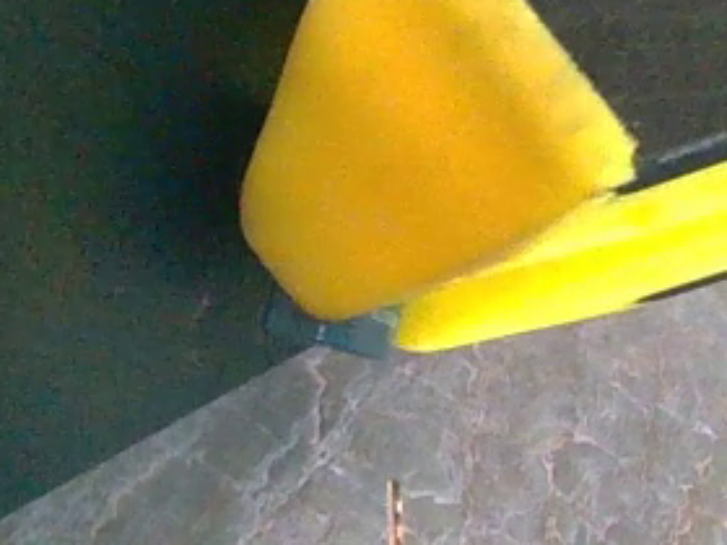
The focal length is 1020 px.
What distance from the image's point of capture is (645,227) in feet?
0.31

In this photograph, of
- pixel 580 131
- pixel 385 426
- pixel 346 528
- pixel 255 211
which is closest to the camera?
pixel 580 131

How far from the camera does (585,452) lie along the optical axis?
240 mm

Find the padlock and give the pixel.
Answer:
[305,320]

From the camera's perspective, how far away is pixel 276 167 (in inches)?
3.84

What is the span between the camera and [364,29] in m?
0.09

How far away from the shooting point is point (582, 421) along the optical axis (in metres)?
0.25

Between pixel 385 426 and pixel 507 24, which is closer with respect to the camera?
pixel 507 24

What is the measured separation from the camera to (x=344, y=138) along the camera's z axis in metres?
0.09

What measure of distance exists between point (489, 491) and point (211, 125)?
0.12 meters

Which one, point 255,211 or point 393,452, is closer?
point 255,211

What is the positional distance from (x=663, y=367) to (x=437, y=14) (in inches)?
8.38

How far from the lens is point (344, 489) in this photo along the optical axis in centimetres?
19.7

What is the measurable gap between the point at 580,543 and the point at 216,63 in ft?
0.48

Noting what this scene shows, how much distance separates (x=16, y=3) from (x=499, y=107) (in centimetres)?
4.3

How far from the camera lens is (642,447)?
251mm

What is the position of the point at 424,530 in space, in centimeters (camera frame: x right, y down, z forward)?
(1.2, 5.2, 20.0)

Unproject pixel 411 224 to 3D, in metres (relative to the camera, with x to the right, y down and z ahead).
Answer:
(0.004, -0.004, 0.091)
